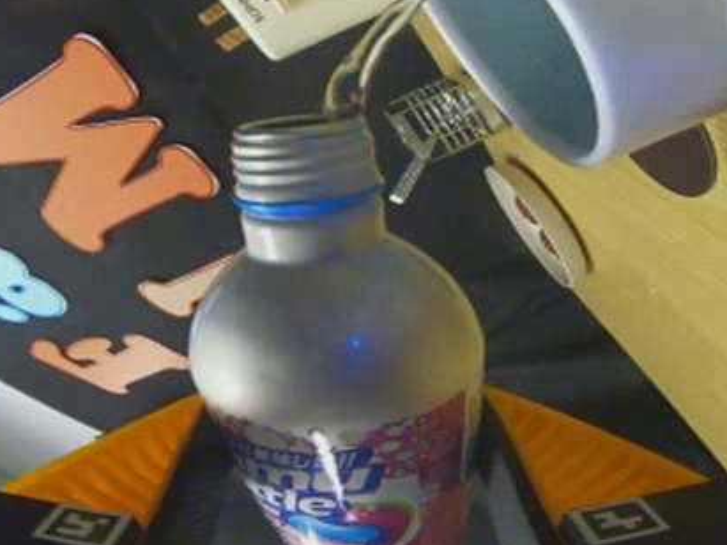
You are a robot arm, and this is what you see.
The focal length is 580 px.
Need depth of point (413, 400) from the camera. In inches, please. Around 4.3 inches.
Need depth of point (522, 483) from the camera. In inches, please. Around 4.1 inches.
Compute the depth of point (299, 485) in camera coordinates. In inches, please. Around 4.6 inches.
